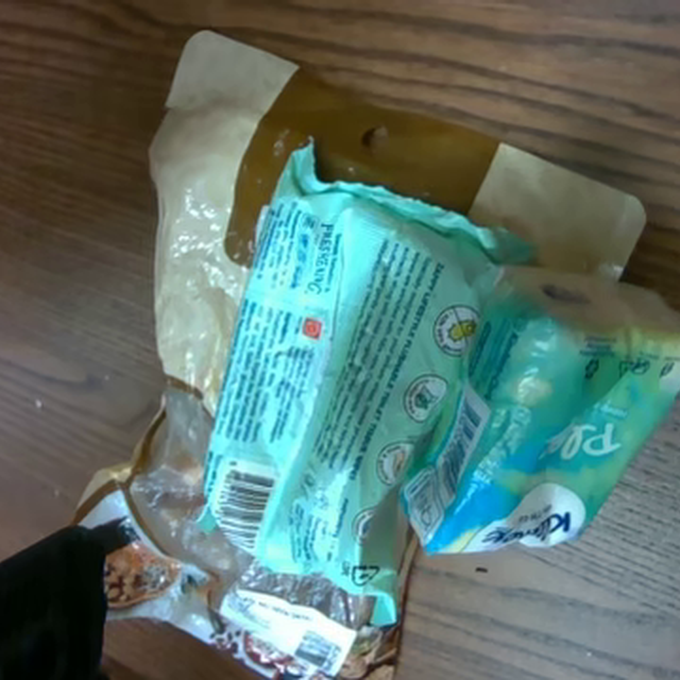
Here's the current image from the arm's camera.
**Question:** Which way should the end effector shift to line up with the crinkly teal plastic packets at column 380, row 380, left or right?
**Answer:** Left

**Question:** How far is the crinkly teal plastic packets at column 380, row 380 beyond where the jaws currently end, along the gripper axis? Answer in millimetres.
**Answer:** ~68 millimetres

